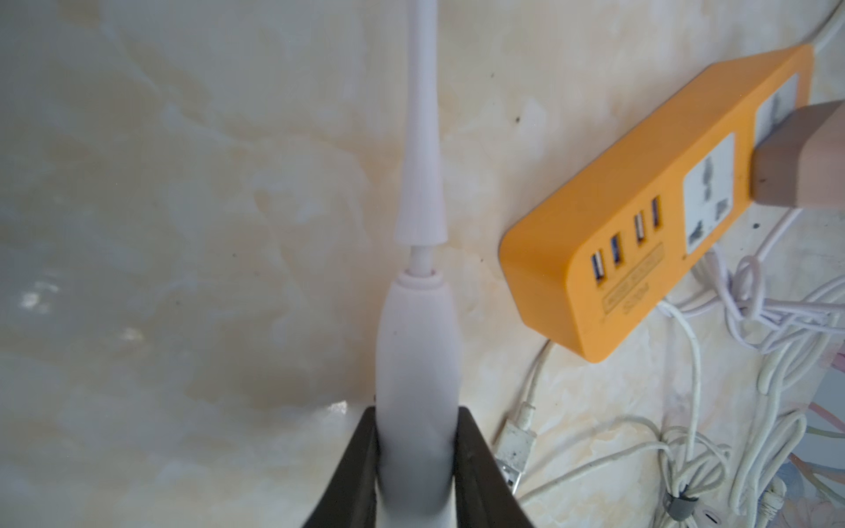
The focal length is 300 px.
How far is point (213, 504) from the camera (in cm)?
9.2
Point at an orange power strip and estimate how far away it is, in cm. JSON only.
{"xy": [600, 251], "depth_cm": 9.4}
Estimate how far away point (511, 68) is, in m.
0.10
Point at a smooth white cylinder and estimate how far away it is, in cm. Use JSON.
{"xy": [424, 431], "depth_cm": 7.5}
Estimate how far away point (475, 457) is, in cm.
7.3
